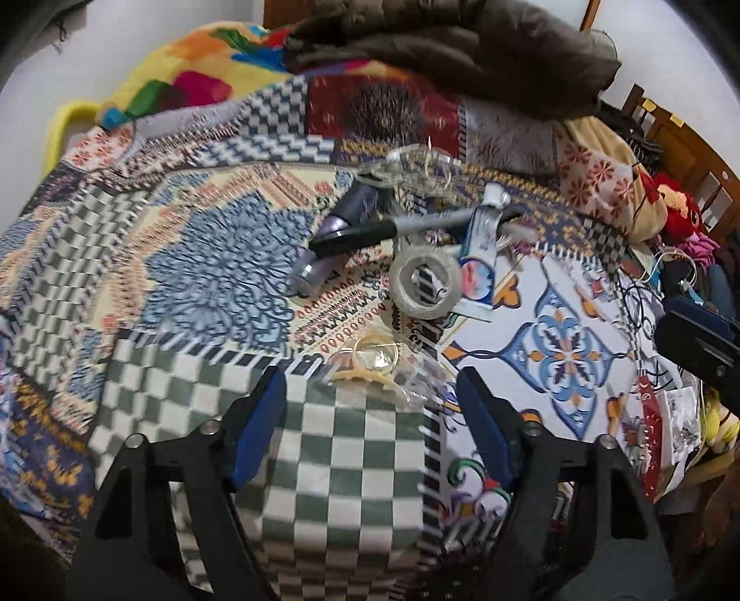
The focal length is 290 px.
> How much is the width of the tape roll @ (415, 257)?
roughly 3.8 centimeters
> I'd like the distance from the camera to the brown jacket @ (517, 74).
roughly 24.0 centimeters
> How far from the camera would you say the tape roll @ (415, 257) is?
roughly 14.1 centimeters
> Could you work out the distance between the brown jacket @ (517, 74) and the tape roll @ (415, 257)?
roughly 32.9 centimeters
